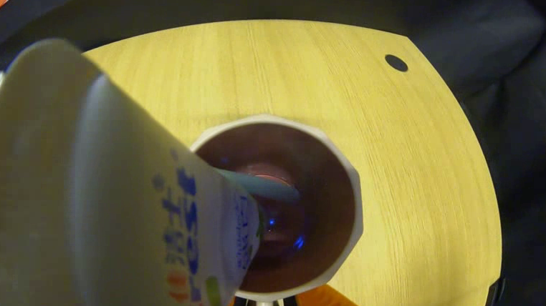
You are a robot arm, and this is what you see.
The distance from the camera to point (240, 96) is 0.329 meters.
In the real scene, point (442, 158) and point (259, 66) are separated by 0.365 meters, point to point.
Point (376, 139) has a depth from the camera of 0.329 meters.
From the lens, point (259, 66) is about 0.351 meters away.
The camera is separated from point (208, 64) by 0.346 meters.
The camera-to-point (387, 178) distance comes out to 0.307 meters.
